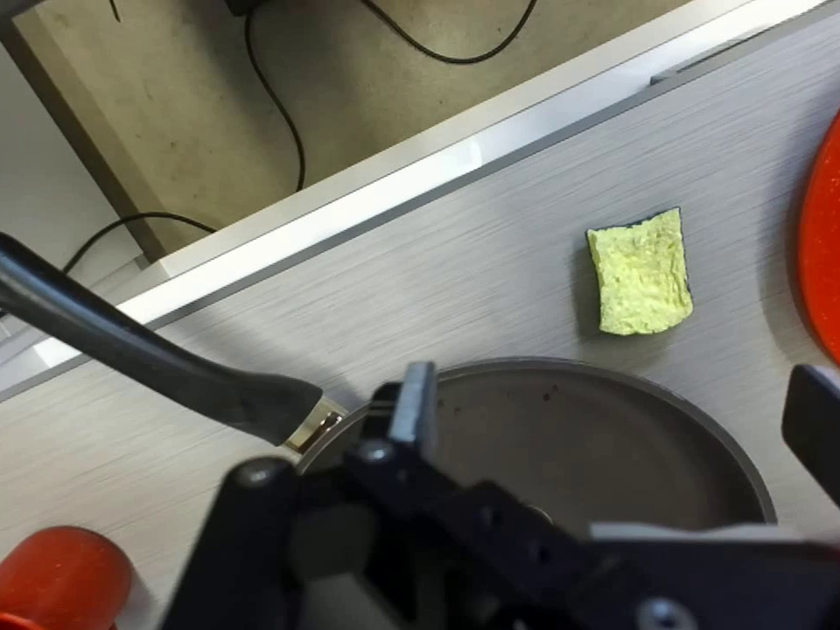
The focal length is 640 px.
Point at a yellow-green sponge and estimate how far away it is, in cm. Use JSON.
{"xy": [639, 276], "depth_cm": 36.4}
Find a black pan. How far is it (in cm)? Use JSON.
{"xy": [575, 429], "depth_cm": 41.2}
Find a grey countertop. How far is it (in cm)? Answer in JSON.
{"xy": [469, 254], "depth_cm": 37.1}
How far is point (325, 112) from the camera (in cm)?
131.8
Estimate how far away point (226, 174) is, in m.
1.360
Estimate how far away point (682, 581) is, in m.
0.089
